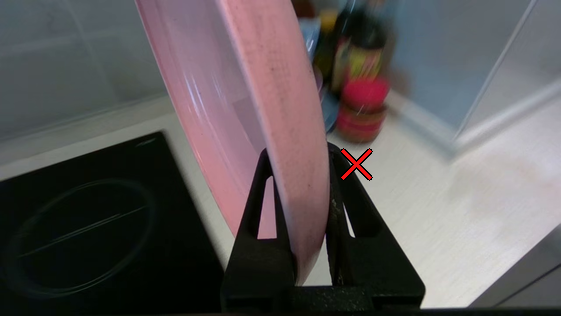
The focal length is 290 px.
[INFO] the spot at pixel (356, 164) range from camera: 51 centimeters
